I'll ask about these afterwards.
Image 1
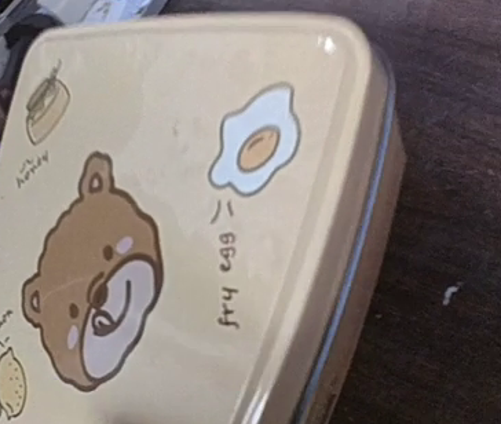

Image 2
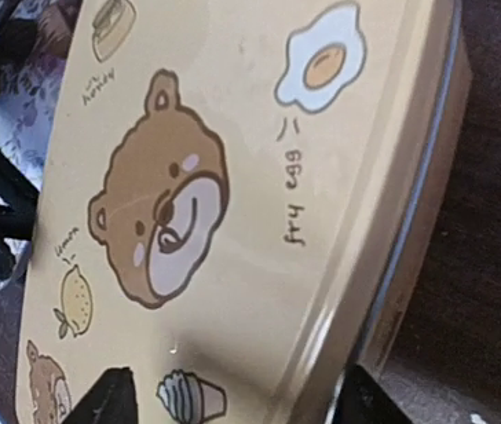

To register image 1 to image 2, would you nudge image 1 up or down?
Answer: up
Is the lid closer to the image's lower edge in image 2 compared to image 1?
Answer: no
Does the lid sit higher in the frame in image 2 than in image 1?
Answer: yes
